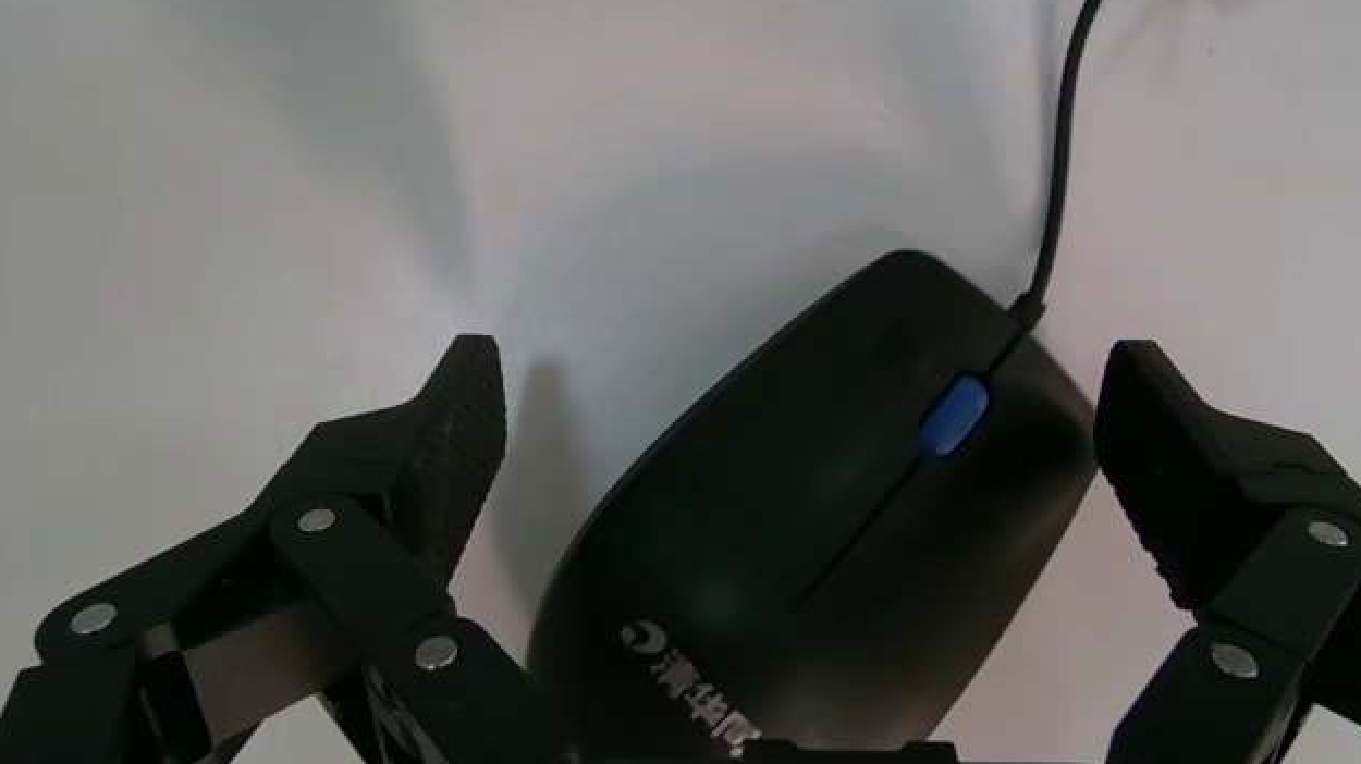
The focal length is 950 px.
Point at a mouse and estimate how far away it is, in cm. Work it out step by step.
Pixel: (811, 549)
Edge pixels: (663, 433), (978, 669)
Size in pixels = √((978 − 663)² + (669 − 433)²) = 394 px
Actual size ≈ 5.9 cm
Distance = focal length × actual size / size in pixels = 950 × 5.9 / 394 = 14.2 cm
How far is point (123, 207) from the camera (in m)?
0.165
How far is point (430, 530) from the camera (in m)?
0.113
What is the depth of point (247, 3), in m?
0.173
